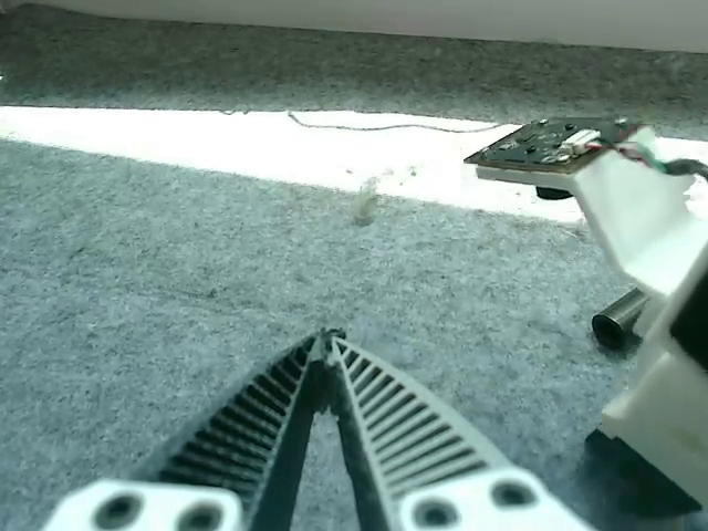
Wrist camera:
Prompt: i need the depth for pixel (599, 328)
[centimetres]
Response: 23.0

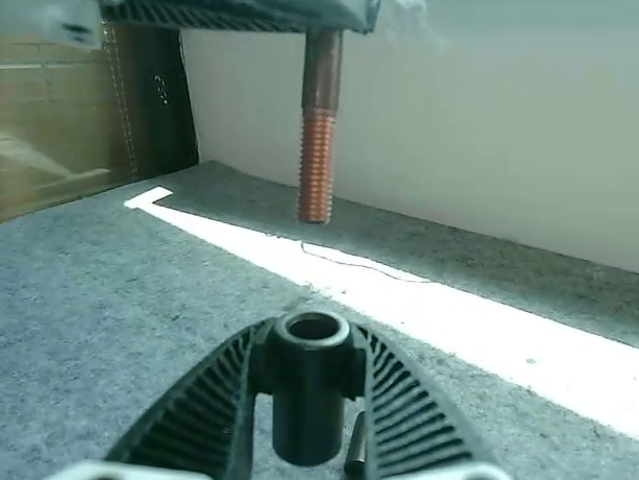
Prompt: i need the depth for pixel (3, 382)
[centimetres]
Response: 33.2

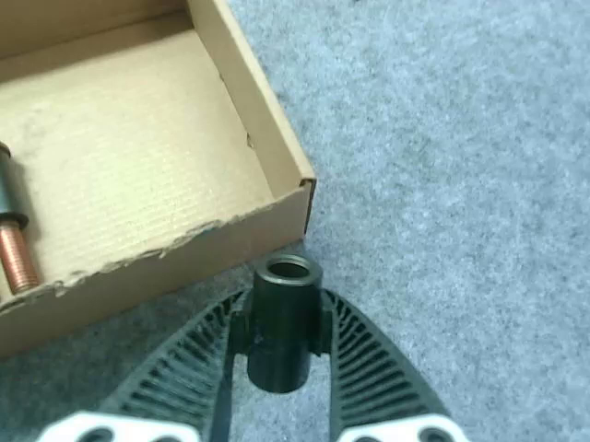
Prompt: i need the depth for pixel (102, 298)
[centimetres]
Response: 14.1

